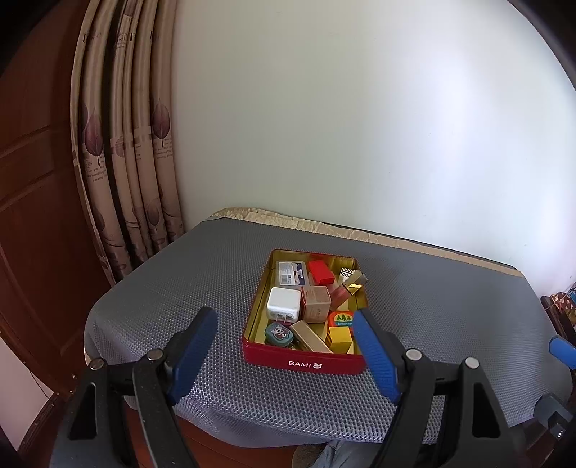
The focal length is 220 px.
[request] Can you tell me whether the red block at [321, 272] or the brown box at [316, 303] is closer to the camera?
[reply] the brown box
[request] Pixel [383, 201] — depth?
[reply] 61.4 cm
[request] Could you work out the distance between the yellow block at [340, 339] and the red BAMI tin at [304, 363]?
[reply] 6.4 cm
[request] How far back from the lens is the red BAMI tin at [304, 363]?
[reply] 25.8 cm
[request] distance from camera to the yellow block at [340, 339]?
[reply] 28.7 cm
[request] I need the actual distance from the red block at [321, 272] to pixel [110, 137], not the on-screen one.
[reply] 76.5 cm
[request] Please report the distance between the lens and the white charger at [283, 301].
[reply] 32.8 cm
[request] Does the camera see the gold bar at [310, 337] from a shorter distance than pixel [264, 236]? Yes or no?
[reply] yes
